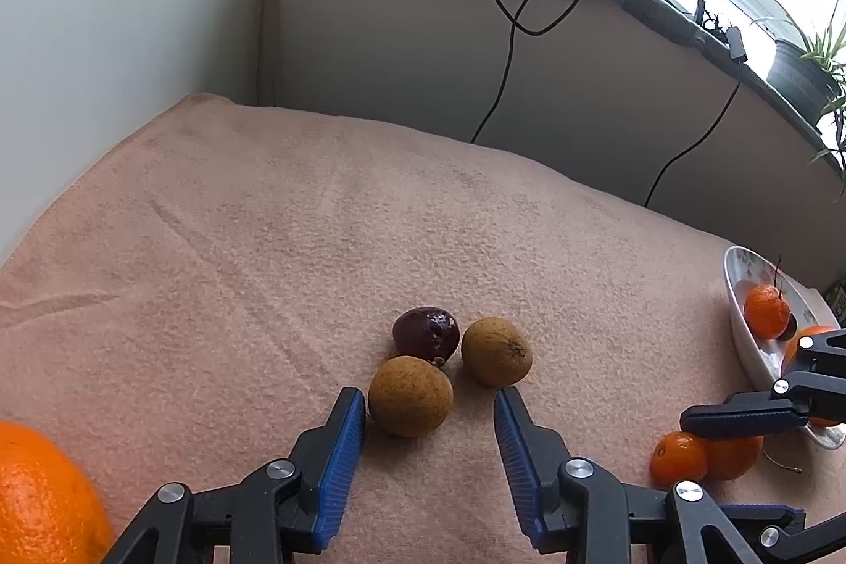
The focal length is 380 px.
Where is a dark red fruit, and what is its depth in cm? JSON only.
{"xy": [426, 331], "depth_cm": 13.4}
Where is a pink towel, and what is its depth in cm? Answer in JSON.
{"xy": [252, 259], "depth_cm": 15.3}
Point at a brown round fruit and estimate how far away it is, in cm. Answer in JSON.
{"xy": [410, 395], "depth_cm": 11.0}
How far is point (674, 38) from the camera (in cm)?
27.4
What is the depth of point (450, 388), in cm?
11.9
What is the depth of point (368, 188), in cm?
20.2
